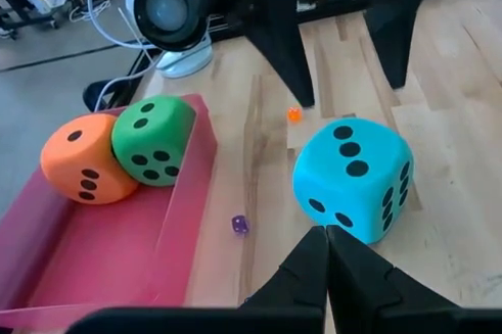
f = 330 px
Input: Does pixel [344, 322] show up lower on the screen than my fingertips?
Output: yes
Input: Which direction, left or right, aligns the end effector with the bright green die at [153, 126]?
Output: left
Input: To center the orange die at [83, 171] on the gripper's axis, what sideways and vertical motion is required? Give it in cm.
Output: left by 24.0 centimetres; down by 5.6 centimetres
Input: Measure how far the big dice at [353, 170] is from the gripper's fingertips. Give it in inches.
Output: 5.9 inches
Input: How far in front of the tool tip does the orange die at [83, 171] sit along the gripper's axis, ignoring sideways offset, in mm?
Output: 238 millimetres
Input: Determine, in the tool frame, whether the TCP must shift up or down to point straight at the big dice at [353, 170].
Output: down
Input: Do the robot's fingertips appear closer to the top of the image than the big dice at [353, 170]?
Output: no
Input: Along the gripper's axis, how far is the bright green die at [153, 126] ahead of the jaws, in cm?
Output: 24.7 centimetres
